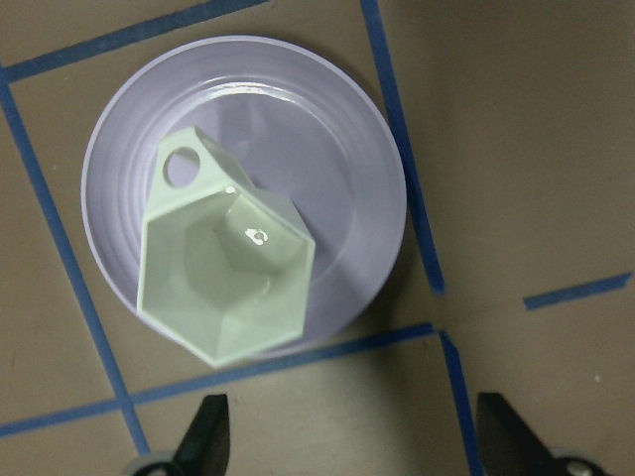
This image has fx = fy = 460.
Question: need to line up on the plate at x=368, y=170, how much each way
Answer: Right by 19 millimetres; up by 88 millimetres.

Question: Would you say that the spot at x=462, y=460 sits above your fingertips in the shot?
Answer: No.

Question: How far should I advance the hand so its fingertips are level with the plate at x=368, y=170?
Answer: 147 millimetres.

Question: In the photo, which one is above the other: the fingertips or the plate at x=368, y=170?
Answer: The plate at x=368, y=170.

